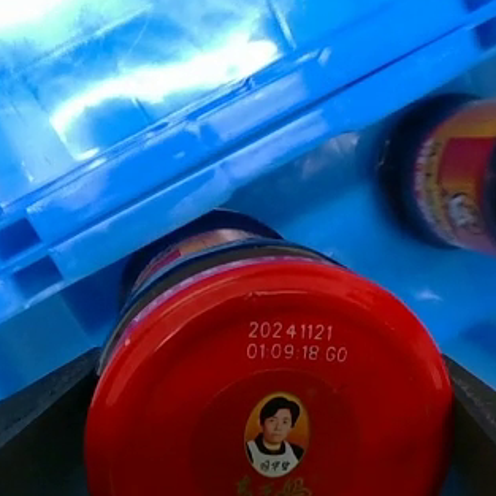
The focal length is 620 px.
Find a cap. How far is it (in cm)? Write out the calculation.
Pixel: (268, 431)
Edges: (86, 435), (450, 435)
Size in pixels = 450 − 86 = 364 px
Actual size ≈ 6.5 cm
Depth = focal length × actual size / size in pixels = 620 × 6.5 / 364 = 11.1 cm
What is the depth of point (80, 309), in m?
0.257
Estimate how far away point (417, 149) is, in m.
0.239
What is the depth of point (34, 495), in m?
0.100
